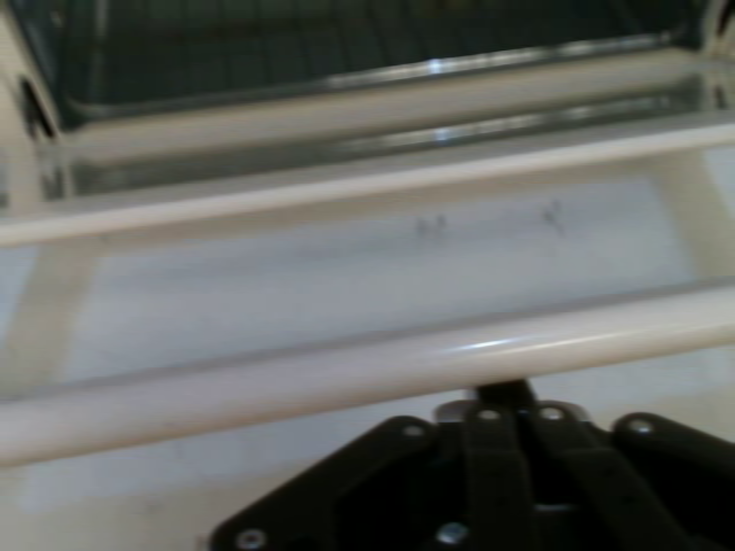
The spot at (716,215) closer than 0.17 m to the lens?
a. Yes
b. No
b
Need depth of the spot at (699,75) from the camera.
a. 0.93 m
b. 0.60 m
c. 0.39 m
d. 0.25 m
c
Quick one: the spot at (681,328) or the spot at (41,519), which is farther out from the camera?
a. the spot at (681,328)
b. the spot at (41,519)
b
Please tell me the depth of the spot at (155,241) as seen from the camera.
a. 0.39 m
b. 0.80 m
a
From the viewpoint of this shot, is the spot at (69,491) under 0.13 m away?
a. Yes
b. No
b
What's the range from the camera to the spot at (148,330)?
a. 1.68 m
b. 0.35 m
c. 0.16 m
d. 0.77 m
b
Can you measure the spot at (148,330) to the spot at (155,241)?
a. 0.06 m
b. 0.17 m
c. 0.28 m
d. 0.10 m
a
